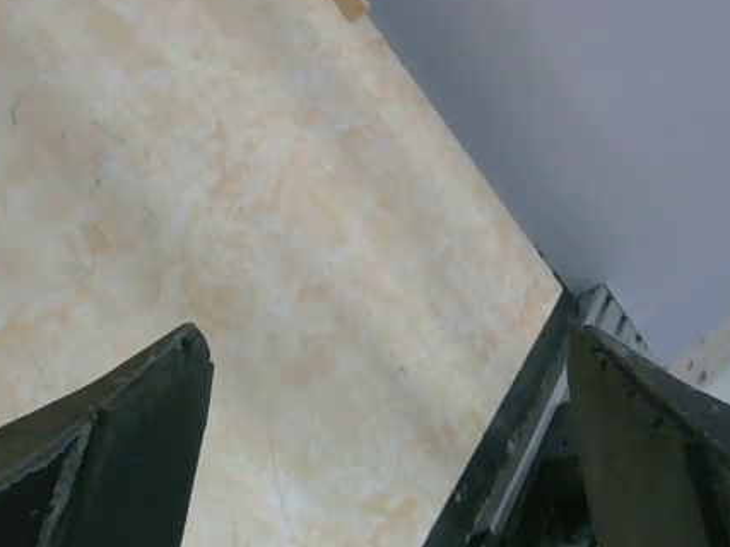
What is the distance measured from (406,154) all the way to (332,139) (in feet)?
0.302

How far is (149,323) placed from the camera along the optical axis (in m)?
0.421

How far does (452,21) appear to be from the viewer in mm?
780

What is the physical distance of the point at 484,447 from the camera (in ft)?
1.909

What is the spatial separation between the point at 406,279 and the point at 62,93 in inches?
11.34

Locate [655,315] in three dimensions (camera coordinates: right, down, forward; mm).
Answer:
(332, 48, 832)

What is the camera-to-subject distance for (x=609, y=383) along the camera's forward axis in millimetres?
120

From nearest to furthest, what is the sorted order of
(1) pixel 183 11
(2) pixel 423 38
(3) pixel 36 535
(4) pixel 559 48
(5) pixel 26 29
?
(3) pixel 36 535 → (5) pixel 26 29 → (1) pixel 183 11 → (4) pixel 559 48 → (2) pixel 423 38

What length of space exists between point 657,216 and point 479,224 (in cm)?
21.1

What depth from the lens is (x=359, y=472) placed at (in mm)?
479

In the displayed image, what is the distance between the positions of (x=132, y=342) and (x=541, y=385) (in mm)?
396

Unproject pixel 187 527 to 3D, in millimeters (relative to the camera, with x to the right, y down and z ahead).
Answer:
(-91, 130, 385)

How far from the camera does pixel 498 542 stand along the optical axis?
0.530m

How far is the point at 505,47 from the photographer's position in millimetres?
767

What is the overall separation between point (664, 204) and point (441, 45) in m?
0.293

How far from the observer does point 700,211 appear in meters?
0.755

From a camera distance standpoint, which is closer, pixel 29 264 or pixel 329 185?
pixel 29 264

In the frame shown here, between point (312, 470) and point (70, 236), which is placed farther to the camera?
point (312, 470)

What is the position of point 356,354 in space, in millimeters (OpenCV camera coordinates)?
(-5, 57, 523)

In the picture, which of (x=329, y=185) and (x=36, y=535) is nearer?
(x=36, y=535)

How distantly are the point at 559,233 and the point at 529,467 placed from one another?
0.331 m

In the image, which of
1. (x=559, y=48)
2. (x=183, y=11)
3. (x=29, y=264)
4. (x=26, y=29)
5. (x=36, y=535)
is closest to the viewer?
(x=36, y=535)

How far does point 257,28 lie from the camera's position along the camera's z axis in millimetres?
607
